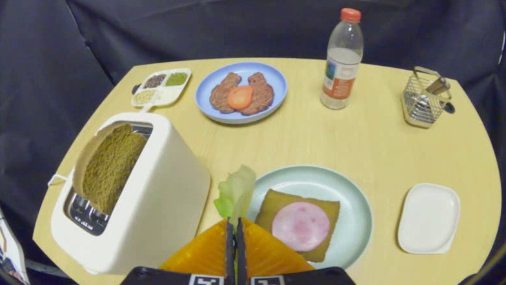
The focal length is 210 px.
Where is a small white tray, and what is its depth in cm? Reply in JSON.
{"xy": [170, 91], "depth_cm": 49.6}
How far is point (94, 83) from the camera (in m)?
0.742
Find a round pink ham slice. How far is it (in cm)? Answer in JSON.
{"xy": [301, 220], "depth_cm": 23.4}
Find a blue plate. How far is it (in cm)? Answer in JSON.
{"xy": [244, 68], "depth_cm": 51.5}
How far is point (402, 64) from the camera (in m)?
0.552
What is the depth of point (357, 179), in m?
0.289
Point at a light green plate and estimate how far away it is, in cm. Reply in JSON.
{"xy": [313, 181], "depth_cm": 29.0}
